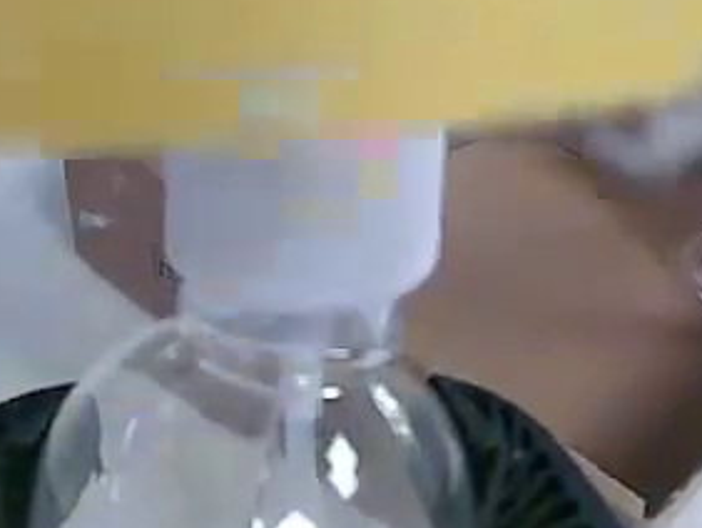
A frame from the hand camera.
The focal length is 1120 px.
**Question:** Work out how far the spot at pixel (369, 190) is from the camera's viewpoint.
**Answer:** 100 millimetres

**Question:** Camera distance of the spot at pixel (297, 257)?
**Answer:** 103 millimetres

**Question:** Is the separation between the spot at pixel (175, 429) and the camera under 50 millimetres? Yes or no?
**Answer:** no

